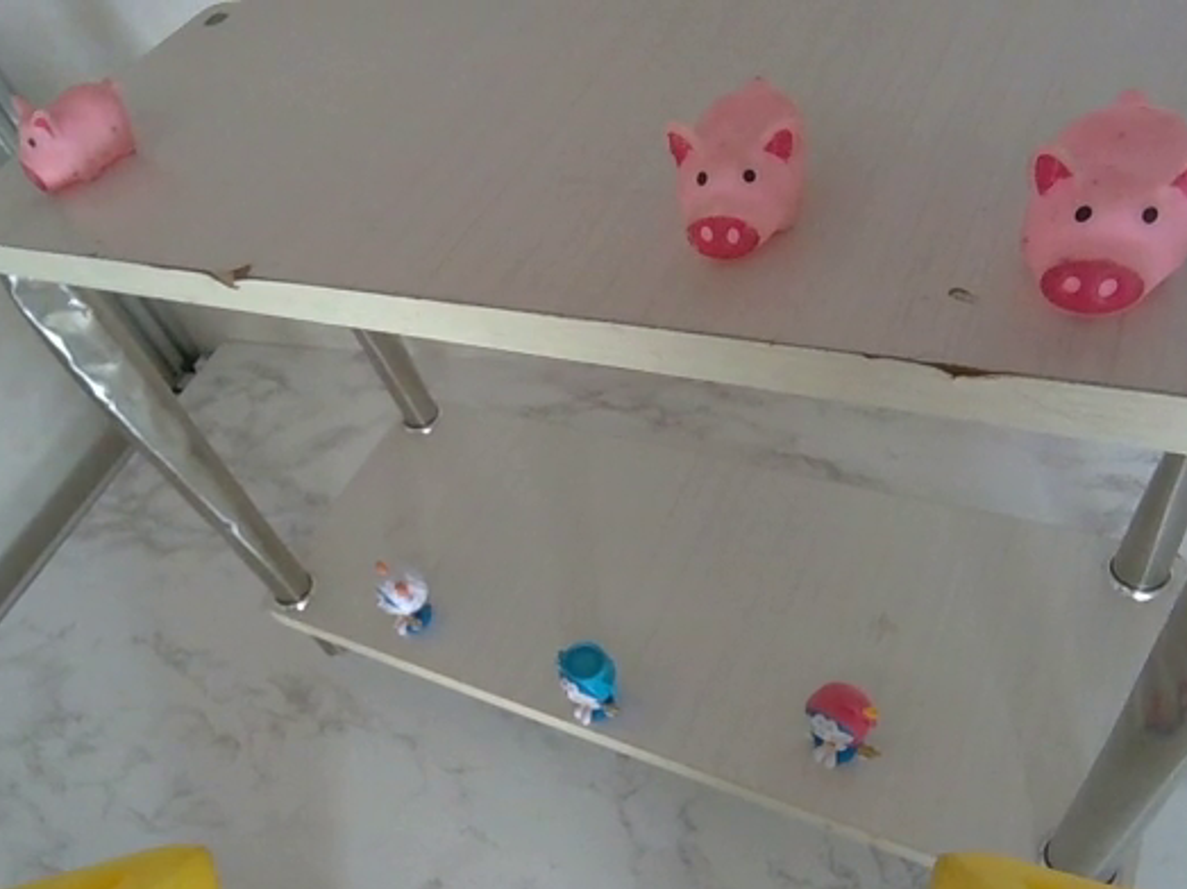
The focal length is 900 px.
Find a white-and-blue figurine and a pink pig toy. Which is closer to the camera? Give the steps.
White-and-blue figurine: pixel (584, 667), depth ≈ 44.6 cm
Pink pig toy: pixel (1124, 180), depth ≈ 16.8 cm
Depths: 16.8 < 44.6
Answer: pink pig toy
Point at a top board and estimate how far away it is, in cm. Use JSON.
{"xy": [448, 171], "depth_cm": 28.9}
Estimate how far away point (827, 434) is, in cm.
63.9
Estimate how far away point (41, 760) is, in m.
0.636
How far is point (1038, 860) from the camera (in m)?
0.384
